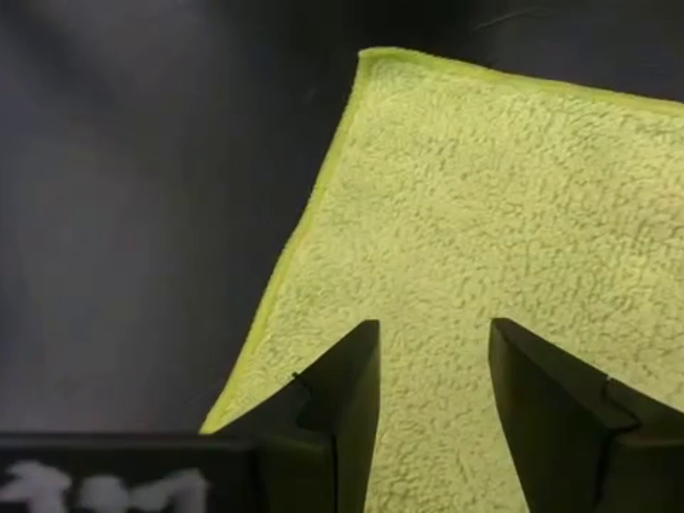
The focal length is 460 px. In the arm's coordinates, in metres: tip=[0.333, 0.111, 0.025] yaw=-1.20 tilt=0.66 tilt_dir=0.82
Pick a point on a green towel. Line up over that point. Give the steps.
Green towel: at (613, 218)
Going straight down, the gripper lands at: (457, 342)
Offset right in the image ≈ 0.046 m
Offset up in the image ≈ 0.033 m
Image right, in the arm's axes = (cos(yaw), sin(yaw)) = (cos(-1.20), sin(-1.20)) = (0.362, -0.932)
Image up, in the arm's axes = (-sin(yaw), cos(yaw)) = (0.932, 0.362)
Move = offset right * image right + offset up * image up = 0.046 * (0.362, -0.932) + 0.033 * (0.932, 0.362) = (0.047, -0.031) m
New position = tip + move = (0.333, 0.111) + (0.047, -0.031) = (0.380, 0.080) m
Distance to move = sqrt(0.047^2 + (-0.031)^2) = 0.056 m
Already lined up (within 0.02 m)? 0.056 >= 0.02, so no
